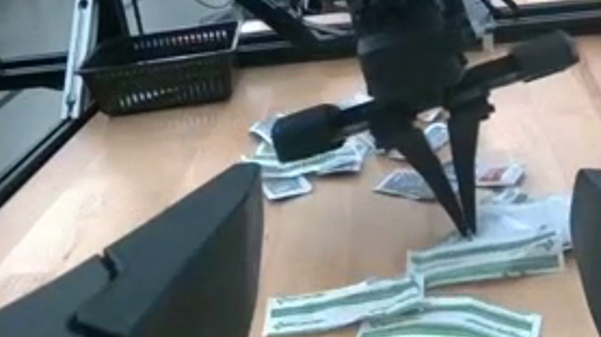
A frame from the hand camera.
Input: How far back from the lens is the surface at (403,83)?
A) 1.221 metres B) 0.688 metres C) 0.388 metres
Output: C) 0.388 metres
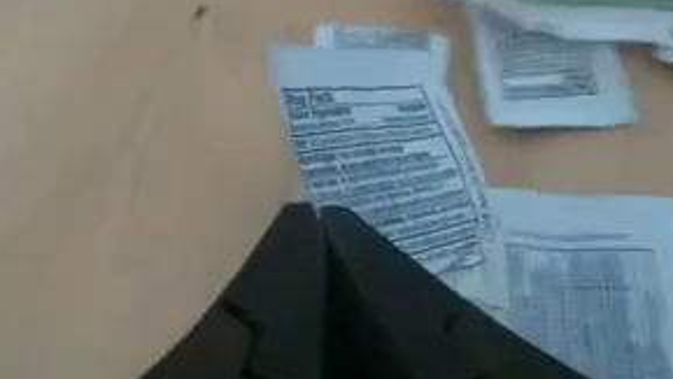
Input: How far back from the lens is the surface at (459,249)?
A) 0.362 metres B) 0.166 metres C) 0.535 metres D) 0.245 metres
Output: B) 0.166 metres
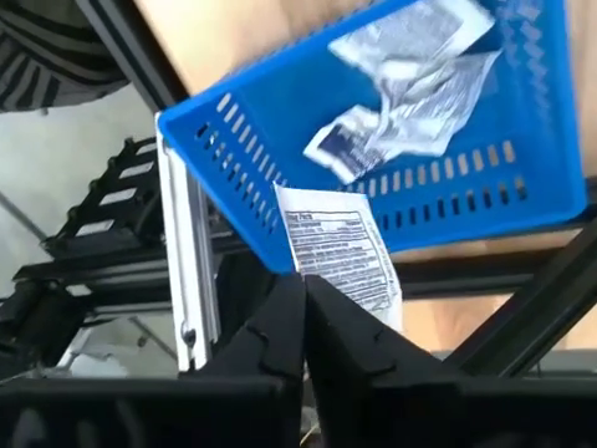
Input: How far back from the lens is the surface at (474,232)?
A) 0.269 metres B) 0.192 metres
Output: B) 0.192 metres
